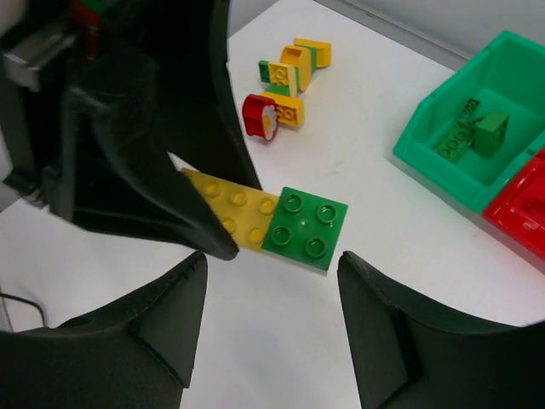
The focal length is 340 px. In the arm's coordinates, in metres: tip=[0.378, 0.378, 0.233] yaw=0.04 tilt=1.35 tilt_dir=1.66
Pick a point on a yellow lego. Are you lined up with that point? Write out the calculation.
Yellow lego: at (234, 209)
Where the gripper would land if lowered straight down: (273, 260)
Error right in the image ~ -0.024 m
Error up in the image ~ 0.035 m
Image right, in the arm's axes = (cos(yaw), sin(yaw)) = (cos(0.04), sin(0.04)) = (0.999, 0.040)
Image up, in the arm's axes = (-sin(yaw), cos(yaw)) = (-0.040, 0.999)
Move = error right * image right + error up * image up = -0.024 * (0.999, 0.040) + 0.035 * (-0.040, 0.999) = (-0.025, 0.034) m
Goal = tip + move = (0.378, 0.378) + (-0.025, 0.034) = (0.353, 0.412) m
Length of the move = sqrt((-0.025)**2 + 0.034**2) = 0.042 m
Lined up (within 0.02 m)? 0.042 >= 0.02, so no
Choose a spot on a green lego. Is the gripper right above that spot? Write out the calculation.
Green lego: at (306, 226)
Where the gripper would land if lowered straight down: (273, 260)
Error right in the image ~ 0.017 m
Error up in the image ~ 0.014 m
Image right, in the arm's axes = (cos(yaw), sin(yaw)) = (cos(0.04), sin(0.04)) = (0.999, 0.040)
Image up, in the arm's axes = (-sin(yaw), cos(yaw)) = (-0.040, 0.999)
Move = error right * image right + error up * image up = 0.017 * (0.999, 0.040) + 0.014 * (-0.040, 0.999) = (0.016, 0.015) m
Goal = tip + move = (0.378, 0.378) + (0.016, 0.015) = (0.394, 0.393) m
Length of the move = sqrt(0.016**2 + 0.015**2) = 0.022 m
Lined up (within 0.02 m)? 0.022 >= 0.02, so no
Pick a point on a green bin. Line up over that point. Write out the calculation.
Green bin: at (426, 162)
Where the gripper would land if lowered straight down: (273, 260)
Error right in the image ~ 0.132 m
Error up in the image ~ 0.173 m
Image right, in the arm's axes = (cos(yaw), sin(yaw)) = (cos(0.04), sin(0.04)) = (0.999, 0.040)
Image up, in the arm's axes = (-sin(yaw), cos(yaw)) = (-0.040, 0.999)
Move = error right * image right + error up * image up = 0.132 * (0.999, 0.040) + 0.173 * (-0.040, 0.999) = (0.125, 0.178) m
Goal = tip + move = (0.378, 0.378) + (0.125, 0.178) = (0.503, 0.556) m
Length of the move = sqrt(0.125**2 + 0.178**2) = 0.218 m
Lined up before moving (within 0.02 m)? 0.218 >= 0.02, so no
